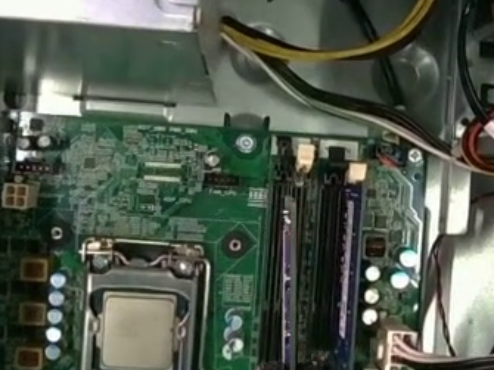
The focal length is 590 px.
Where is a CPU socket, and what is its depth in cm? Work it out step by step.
Location: (148, 286)
Edge pixels: (85, 321), (201, 322)
Size in the image = √((201 − 85)² + (322 − 321)²) = 116 px
Actual size ≈ 4.8 cm
Distance = focal length × actual size ÷ size in the image = 590 × 4.8 ÷ 116 = 24.4 cm
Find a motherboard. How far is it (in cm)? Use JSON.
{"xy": [86, 282], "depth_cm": 24.2}
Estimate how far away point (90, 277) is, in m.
0.24
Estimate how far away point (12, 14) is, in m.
0.11
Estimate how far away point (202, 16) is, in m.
0.11
